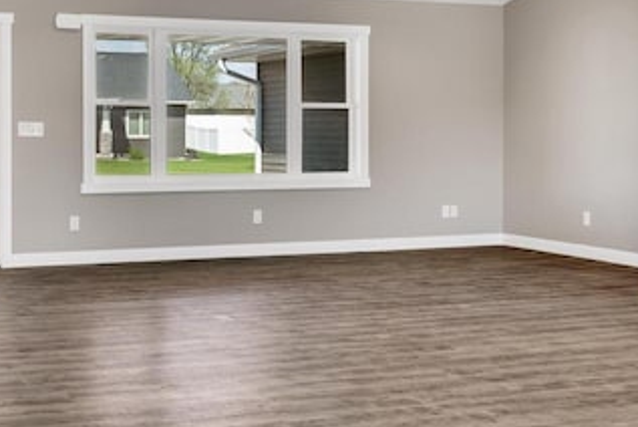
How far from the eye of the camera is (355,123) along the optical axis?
9186 mm

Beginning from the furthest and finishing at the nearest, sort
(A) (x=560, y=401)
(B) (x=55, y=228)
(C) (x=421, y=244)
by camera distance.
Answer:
(C) (x=421, y=244) → (B) (x=55, y=228) → (A) (x=560, y=401)

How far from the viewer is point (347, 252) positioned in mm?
9095

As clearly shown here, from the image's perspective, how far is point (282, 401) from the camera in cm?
399

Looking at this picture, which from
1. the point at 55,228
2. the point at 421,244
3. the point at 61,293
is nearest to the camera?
the point at 61,293

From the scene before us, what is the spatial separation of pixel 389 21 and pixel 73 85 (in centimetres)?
315

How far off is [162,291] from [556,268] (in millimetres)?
3363

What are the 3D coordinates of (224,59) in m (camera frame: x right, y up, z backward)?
(-0.88, 1.44, -8.73)

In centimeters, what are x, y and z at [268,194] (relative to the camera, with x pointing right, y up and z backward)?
(-47, 18, -884)

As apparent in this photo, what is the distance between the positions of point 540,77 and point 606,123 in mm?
1014

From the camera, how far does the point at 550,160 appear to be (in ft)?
29.9

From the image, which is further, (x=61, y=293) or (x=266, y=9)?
(x=266, y=9)

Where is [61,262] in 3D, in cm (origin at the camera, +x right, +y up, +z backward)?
(-223, -43, -808)

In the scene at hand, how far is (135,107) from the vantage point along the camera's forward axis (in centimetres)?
838

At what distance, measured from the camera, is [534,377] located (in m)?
4.50

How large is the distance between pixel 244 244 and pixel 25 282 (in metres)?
2.28

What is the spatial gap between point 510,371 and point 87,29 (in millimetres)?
5076

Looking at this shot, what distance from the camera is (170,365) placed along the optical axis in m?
4.59

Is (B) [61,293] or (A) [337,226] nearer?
(B) [61,293]

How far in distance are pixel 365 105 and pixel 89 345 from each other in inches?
189

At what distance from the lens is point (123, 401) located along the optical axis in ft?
12.9

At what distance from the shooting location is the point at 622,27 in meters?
8.16
